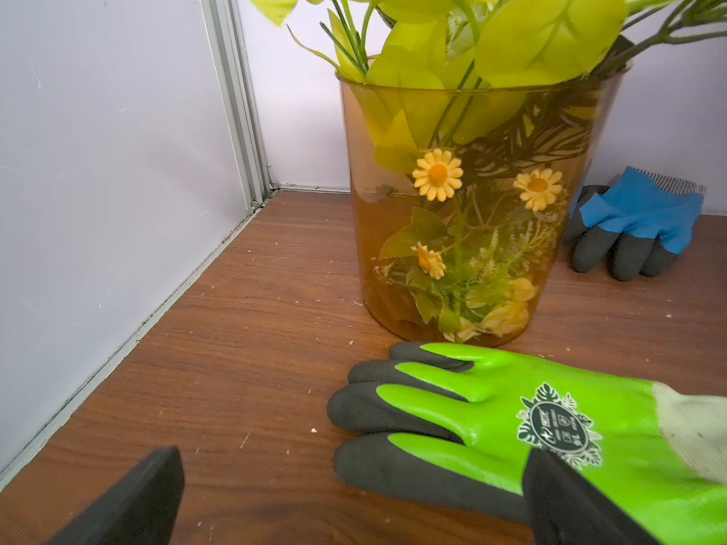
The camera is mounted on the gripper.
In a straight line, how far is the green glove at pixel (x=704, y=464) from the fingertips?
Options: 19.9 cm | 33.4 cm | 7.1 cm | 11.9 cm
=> 19.9 cm
